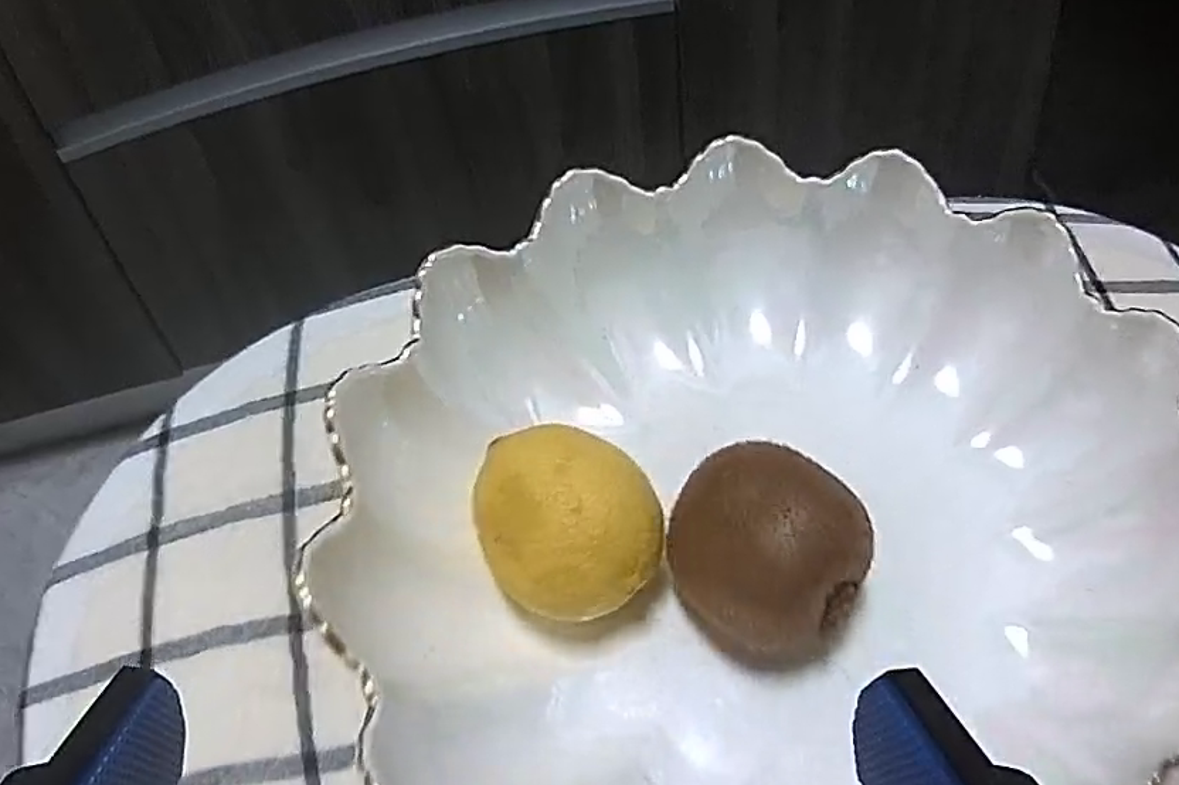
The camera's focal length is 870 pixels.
> If you flipped this picture across its horizontal axis, on which side of the brown kiwi at (768,537) would the lemon at (564,505) be: right or left?
left
> Would a block dropped immediately to the image-right of the brown kiwi at (768,537) crowd the space between the brown kiwi at (768,537) and the lemon at (564,505)?
no
